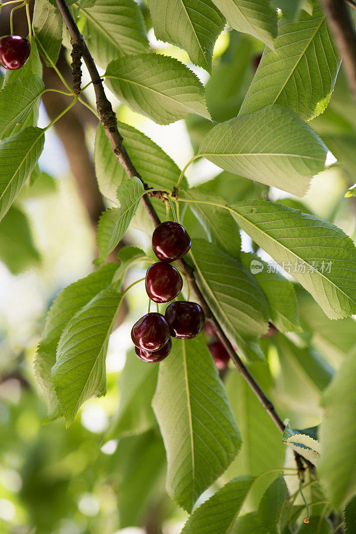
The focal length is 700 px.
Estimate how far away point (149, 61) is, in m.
0.434
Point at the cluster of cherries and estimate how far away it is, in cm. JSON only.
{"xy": [166, 292], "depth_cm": 41.1}
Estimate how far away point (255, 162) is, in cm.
38.4
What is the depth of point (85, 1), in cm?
47.9
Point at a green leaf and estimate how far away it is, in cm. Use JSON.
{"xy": [194, 421], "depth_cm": 46.0}
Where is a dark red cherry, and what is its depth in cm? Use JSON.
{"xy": [171, 241], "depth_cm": 40.4}
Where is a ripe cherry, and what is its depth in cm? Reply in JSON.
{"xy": [163, 282], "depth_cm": 41.1}
